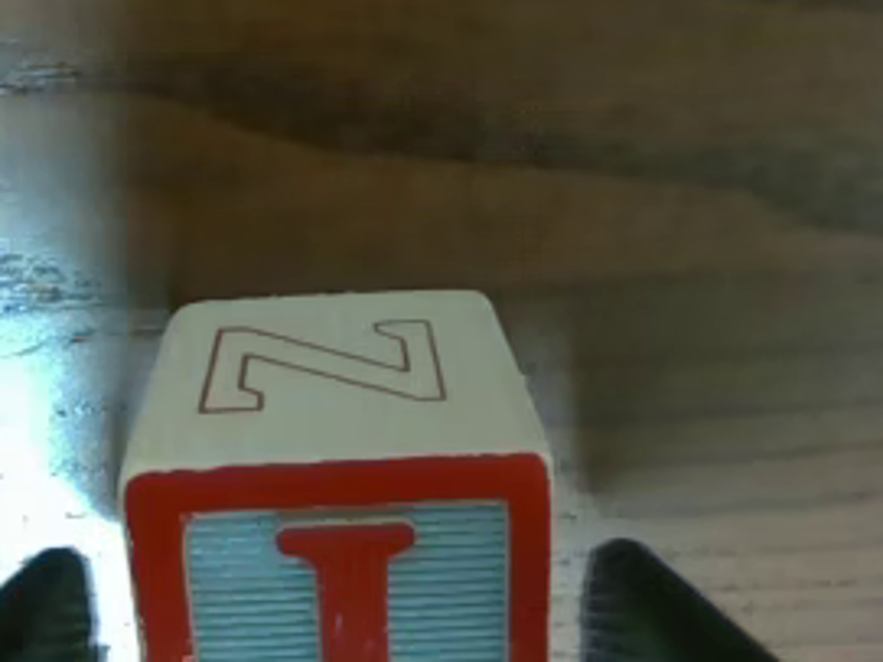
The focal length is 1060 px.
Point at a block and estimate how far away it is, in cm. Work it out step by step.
Position in the image: (340, 467)
Opposite edges: (133, 552), (550, 540)
Apparent size = √((550 − 133)² + (552 − 540)²) = 417 px
Real size ≈ 2.9 cm
Distance = focal length × real size / apparent size = 1060 × 2.9 / 417 = 7.4 cm
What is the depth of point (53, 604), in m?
0.081
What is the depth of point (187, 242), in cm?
9.8
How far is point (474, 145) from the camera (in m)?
0.096
